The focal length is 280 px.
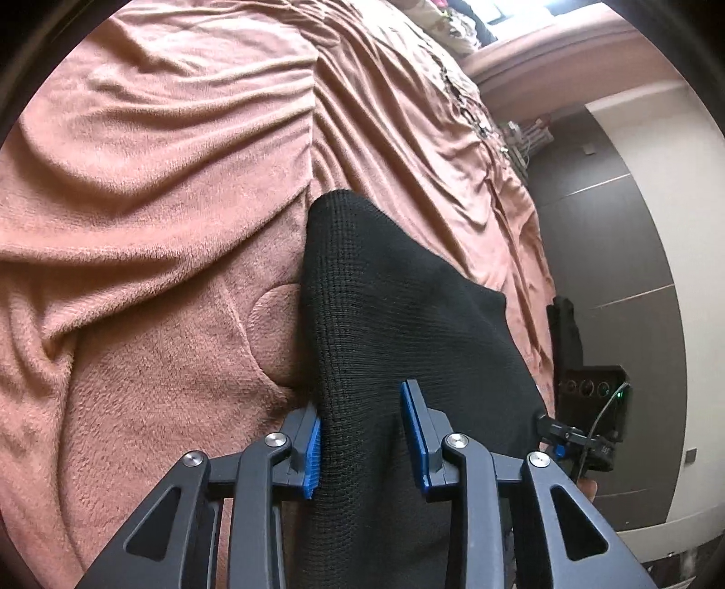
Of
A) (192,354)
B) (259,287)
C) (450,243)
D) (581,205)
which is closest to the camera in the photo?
(192,354)

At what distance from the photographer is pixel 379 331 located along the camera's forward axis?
127 millimetres

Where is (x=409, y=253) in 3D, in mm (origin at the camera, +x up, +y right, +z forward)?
(35, 26, 155)

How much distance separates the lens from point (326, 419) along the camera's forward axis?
0.315ft

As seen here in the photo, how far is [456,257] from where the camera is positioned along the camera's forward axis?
0.27m

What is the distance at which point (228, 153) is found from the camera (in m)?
0.12

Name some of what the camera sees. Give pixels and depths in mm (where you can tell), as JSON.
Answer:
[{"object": "grey wall panel", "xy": [635, 254]}, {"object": "pink fleece blanket", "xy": [150, 254], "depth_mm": 83}, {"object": "pants", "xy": [390, 317], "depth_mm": 133}]

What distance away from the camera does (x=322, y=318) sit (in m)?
0.11

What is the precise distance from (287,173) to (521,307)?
0.40 metres

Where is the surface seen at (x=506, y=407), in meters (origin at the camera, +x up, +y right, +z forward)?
(-0.068, 0.104, 0.176)

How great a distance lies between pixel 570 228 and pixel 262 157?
5.709 ft

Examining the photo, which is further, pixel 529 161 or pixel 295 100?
pixel 529 161

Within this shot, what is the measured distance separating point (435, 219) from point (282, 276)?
17.4 centimetres

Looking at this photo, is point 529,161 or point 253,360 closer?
point 253,360

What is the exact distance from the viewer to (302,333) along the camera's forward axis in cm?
13.2

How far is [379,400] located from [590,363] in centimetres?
161.4

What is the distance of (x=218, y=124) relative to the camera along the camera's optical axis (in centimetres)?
11.7

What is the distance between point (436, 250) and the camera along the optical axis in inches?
9.39
